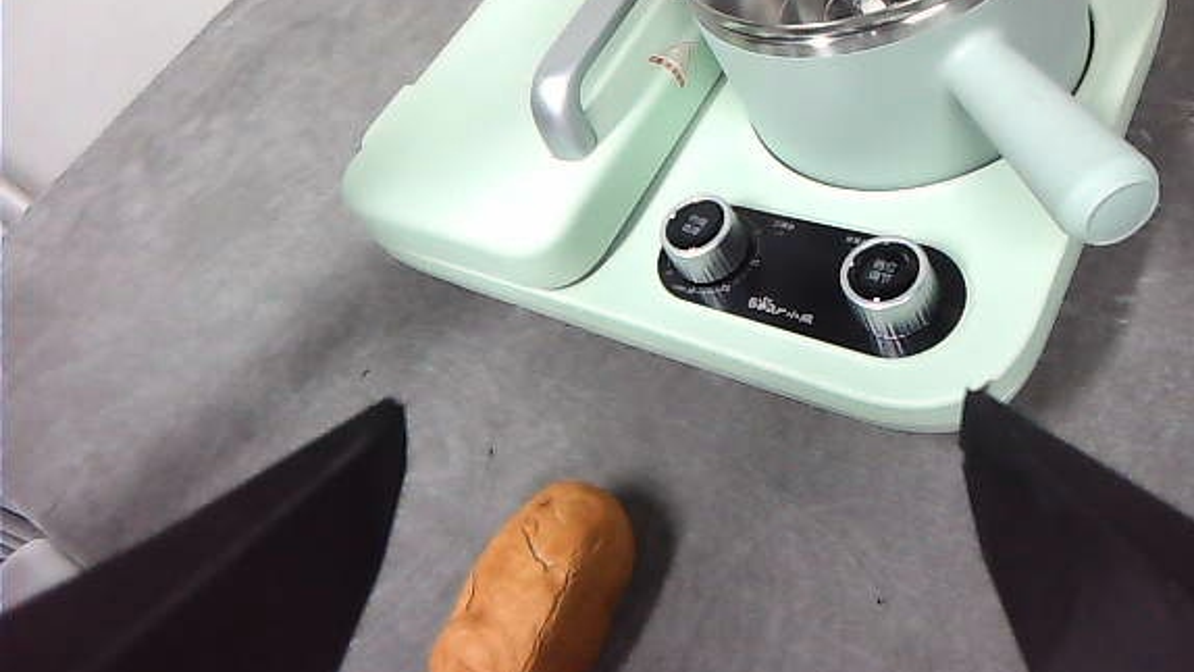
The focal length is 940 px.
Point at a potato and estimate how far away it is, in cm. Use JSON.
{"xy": [525, 631], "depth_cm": 33.9}
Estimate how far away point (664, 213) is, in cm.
42.6
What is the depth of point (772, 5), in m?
0.404
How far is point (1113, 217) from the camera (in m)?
0.278
